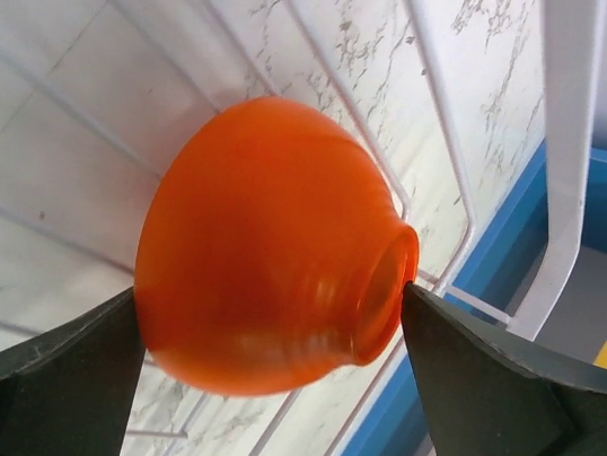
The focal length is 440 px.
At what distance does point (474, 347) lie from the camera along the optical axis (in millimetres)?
95

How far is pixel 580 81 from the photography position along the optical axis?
3.81 inches

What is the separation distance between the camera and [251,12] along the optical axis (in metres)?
0.165

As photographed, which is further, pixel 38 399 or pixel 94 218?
pixel 94 218

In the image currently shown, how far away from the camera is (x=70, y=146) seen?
0.445ft

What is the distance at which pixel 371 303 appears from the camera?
12.9cm

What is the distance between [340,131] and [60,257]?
0.106 m

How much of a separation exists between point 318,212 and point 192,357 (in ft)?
0.179

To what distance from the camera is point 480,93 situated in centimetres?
32.7

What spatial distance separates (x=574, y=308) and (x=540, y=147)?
8.80 inches

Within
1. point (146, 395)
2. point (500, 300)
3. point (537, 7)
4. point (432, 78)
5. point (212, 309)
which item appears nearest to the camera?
point (212, 309)

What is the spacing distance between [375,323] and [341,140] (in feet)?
0.199

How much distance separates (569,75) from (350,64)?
13.2 centimetres

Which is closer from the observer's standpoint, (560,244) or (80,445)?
(80,445)

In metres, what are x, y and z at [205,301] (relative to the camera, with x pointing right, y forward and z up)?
(-0.027, 0.118, -0.020)

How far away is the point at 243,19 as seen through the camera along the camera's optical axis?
164 millimetres

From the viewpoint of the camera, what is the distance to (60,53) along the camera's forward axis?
0.407 ft

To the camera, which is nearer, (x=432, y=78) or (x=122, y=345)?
(x=122, y=345)

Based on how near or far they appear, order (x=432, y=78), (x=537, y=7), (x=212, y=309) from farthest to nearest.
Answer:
(x=537, y=7)
(x=432, y=78)
(x=212, y=309)

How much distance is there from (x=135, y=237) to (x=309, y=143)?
77 millimetres

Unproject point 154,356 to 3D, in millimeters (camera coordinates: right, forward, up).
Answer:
(-46, 133, -40)

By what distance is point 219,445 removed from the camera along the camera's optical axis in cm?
26.2

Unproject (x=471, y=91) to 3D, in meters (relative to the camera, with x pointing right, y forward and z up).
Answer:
(0.117, 0.316, 0.096)
